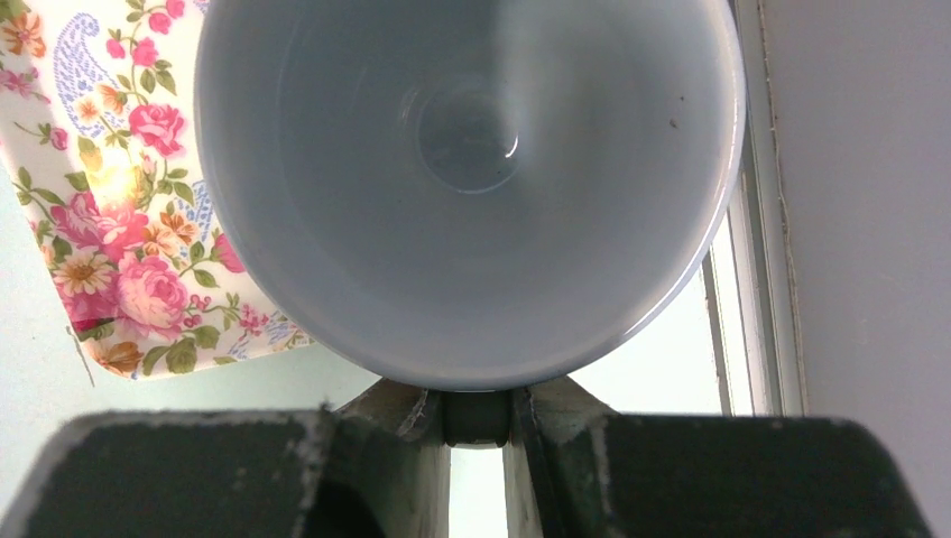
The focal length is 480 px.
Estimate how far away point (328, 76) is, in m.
0.10
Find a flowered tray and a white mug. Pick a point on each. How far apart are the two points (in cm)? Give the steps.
Flowered tray: at (169, 311), depth ≈ 18.2 cm
White mug: at (470, 154), depth ≈ 12.9 cm
Offset in the image plane ≈ 12.4 cm
Depth offset = 18.2 - 12.9 = 5.3 cm
Distance = √(offset in the image plane² + depth offset²) = √(12.4² + 5.3²) = 13.5 cm
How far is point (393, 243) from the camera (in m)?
0.10
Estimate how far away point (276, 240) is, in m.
0.08
